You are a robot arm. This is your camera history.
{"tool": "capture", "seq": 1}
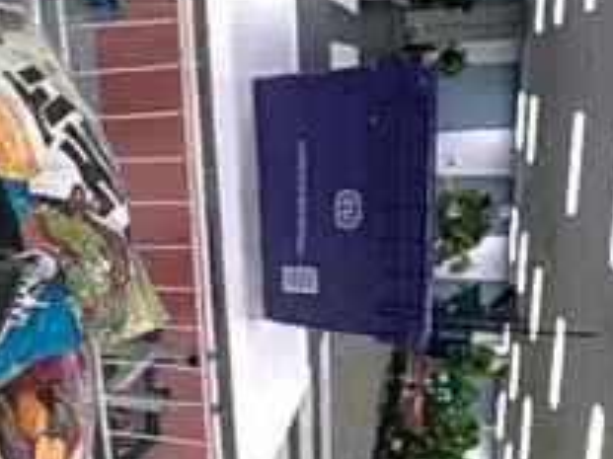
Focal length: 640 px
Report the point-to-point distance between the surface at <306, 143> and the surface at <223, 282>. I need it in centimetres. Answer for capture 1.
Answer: The estimated distance from the surface at <223, 282> to the surface at <306, 143> is 30.8 centimetres.
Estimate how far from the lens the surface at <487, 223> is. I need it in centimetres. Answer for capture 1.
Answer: The distance between the lens and the surface at <487, 223> is 985.7 centimetres.
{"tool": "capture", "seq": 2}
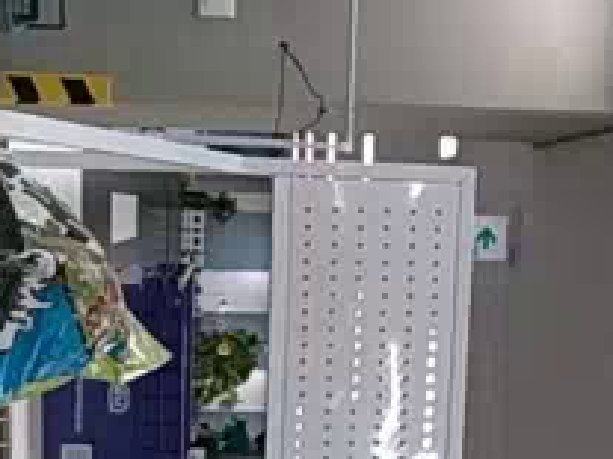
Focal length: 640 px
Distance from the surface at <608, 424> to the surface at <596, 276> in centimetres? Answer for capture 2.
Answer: The vector from the surface at <596, 276> to the surface at <608, 424> has a length of 58.1 centimetres.
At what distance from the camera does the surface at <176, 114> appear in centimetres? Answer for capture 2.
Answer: The estimated depth of the surface at <176, 114> from the camera is 241.5 centimetres.
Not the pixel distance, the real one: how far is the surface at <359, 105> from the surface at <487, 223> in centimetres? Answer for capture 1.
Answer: A string stretched from the surface at <359, 105> to the surface at <487, 223> would measure 904.3 centimetres.
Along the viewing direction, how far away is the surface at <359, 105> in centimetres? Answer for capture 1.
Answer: Along the camera's viewing axis, the surface at <359, 105> is 118.1 centimetres out.
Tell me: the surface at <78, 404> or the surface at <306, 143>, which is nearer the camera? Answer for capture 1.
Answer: Of the surface at <78, 404> and the surface at <306, 143>, the one in front from the camera's view is the surface at <78, 404>.
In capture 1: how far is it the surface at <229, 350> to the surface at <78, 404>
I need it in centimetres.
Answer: As the crow flies, the surface at <229, 350> to the surface at <78, 404> is 84.3 centimetres.
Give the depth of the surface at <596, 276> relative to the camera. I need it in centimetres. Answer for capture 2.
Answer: The z-distance from the camera to the surface at <596, 276> is 270.8 centimetres.
